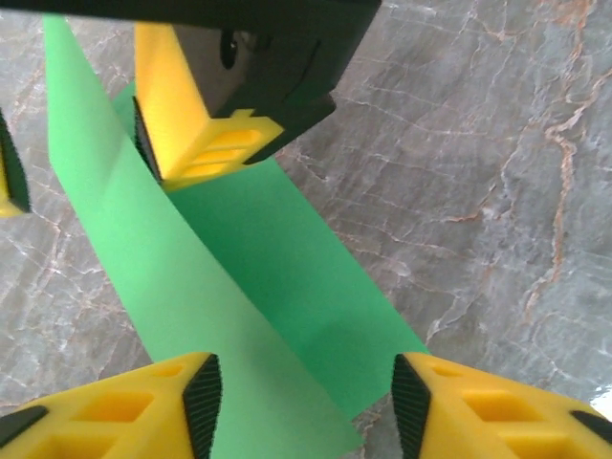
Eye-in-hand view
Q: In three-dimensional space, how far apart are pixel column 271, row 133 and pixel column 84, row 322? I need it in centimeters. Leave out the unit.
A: 15.3
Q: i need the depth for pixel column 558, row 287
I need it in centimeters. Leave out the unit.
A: 11.8
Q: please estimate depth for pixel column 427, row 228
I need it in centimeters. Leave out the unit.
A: 13.5
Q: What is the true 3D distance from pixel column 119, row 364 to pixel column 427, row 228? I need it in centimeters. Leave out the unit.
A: 14.4
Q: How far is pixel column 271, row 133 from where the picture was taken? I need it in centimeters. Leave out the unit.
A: 7.6
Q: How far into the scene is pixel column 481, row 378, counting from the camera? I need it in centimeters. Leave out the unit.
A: 7.4
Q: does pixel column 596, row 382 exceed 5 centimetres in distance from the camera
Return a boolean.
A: True
